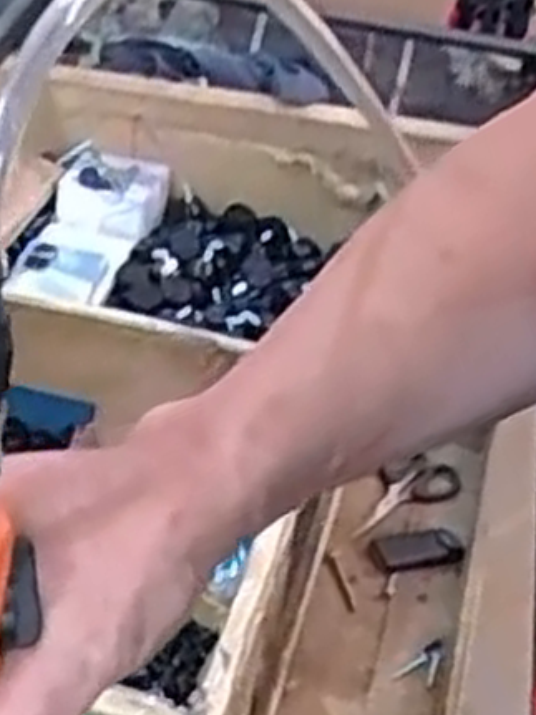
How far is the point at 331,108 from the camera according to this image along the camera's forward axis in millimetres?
1206

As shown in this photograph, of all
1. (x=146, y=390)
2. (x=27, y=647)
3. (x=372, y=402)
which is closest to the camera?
(x=27, y=647)

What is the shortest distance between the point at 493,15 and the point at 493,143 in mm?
897

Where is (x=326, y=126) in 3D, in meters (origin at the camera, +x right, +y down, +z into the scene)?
(0.049, -0.200, 1.199)

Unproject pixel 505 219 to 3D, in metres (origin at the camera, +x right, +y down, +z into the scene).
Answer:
(0.082, -0.047, 0.478)

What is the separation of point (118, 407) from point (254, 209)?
0.332 m

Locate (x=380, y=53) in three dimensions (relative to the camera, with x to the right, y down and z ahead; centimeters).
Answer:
(10.3, -28.2, 129.4)

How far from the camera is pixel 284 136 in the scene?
1.190 meters

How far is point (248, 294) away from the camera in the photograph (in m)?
1.122

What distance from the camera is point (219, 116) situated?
1199 mm

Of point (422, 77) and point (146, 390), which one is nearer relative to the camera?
point (146, 390)

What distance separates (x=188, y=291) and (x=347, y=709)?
1.227ft

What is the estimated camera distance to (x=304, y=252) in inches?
46.77

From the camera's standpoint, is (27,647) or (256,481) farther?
(256,481)

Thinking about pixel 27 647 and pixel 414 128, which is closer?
pixel 27 647

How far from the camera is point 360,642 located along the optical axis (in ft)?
3.218

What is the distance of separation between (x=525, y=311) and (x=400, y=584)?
58.9 cm

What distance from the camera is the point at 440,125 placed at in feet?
4.000

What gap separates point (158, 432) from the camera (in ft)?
1.367

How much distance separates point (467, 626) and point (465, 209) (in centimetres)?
55.0

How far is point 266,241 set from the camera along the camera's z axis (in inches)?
46.72

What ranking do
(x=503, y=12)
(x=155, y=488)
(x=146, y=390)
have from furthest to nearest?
1. (x=503, y=12)
2. (x=146, y=390)
3. (x=155, y=488)

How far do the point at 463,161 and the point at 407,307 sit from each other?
0.224 ft
